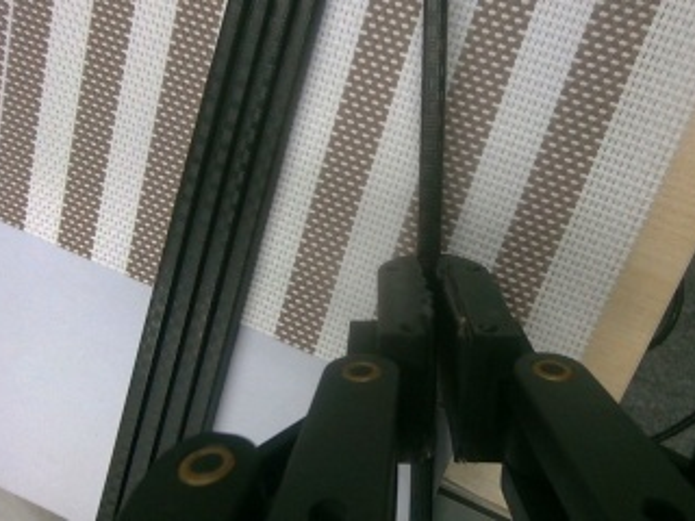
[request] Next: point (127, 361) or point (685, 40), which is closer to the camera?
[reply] point (685, 40)
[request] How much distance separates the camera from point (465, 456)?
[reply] approximately 75 mm
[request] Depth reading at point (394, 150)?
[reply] approximately 108 mm
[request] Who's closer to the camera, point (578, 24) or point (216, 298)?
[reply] point (578, 24)
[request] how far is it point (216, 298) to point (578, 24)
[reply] approximately 105 mm
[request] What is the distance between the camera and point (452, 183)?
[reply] approximately 106 mm
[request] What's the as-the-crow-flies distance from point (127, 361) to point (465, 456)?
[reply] approximately 104 mm
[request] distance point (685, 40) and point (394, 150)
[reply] approximately 63 mm
